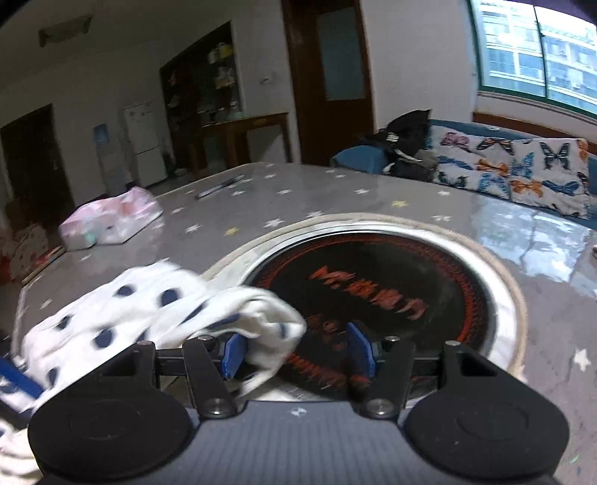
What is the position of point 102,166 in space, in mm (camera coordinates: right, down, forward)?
(-3124, -1459, 3466)

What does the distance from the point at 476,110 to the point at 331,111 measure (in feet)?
4.427

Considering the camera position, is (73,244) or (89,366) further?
(73,244)

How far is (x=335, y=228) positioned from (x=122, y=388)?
311 mm

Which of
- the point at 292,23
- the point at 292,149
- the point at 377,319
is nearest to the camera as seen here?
the point at 377,319

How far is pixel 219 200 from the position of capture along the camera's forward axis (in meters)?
0.496

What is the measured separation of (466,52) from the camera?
48.49 inches

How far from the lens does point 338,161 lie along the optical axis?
1.398 metres

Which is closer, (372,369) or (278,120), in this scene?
(372,369)

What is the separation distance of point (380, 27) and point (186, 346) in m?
2.356

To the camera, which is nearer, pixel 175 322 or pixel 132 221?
pixel 175 322

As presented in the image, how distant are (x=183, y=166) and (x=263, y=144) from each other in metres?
2.026

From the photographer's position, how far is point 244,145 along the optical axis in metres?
3.076

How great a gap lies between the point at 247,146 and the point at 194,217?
2945 millimetres

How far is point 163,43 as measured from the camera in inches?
123.58

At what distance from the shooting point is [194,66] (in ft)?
10.216

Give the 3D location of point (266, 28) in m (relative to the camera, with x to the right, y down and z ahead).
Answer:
(-0.309, -2.322, 2.078)

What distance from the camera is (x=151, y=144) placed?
12.192 feet

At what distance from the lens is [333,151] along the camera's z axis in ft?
8.422

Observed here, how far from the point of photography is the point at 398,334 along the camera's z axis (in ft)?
0.610

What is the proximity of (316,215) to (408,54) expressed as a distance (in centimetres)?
197.6

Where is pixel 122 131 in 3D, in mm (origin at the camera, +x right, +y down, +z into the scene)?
(-2793, -2020, 3450)

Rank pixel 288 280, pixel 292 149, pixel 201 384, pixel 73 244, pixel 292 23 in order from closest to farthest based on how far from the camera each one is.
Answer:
pixel 201 384 → pixel 288 280 → pixel 73 244 → pixel 292 23 → pixel 292 149
